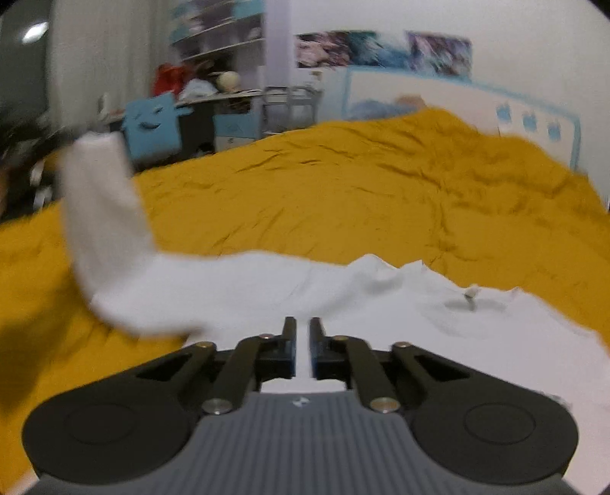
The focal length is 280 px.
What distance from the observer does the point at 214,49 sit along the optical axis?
71.60 inches

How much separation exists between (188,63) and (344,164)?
225.0cm

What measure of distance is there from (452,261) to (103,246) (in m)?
0.49

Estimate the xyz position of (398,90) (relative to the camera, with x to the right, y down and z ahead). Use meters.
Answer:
(0.562, -0.991, 1.426)

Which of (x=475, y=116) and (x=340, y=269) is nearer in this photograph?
(x=340, y=269)

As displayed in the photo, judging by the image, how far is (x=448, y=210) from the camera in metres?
0.57

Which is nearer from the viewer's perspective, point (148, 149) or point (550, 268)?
point (550, 268)

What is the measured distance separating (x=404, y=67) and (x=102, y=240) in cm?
175.5

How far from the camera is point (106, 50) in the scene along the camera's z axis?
1.46m

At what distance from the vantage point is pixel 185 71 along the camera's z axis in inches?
79.67

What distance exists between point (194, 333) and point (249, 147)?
0.81m

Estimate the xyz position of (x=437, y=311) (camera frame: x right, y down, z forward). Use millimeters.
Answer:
(157, 63, 307)

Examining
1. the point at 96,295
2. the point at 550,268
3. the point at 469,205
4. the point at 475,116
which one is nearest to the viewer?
the point at 96,295

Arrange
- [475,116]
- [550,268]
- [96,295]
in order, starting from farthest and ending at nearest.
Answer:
[475,116] > [550,268] > [96,295]

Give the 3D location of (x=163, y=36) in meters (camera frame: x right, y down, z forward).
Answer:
(-1.271, -2.015, 1.783)

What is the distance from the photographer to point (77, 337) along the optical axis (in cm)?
23.6

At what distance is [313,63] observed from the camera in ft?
5.43

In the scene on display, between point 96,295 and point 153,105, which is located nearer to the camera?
point 96,295

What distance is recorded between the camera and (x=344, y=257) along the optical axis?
0.42 meters

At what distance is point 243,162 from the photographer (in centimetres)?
83.5

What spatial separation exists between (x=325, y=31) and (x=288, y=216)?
1743 millimetres

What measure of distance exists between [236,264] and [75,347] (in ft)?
0.75

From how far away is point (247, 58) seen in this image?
1742 millimetres
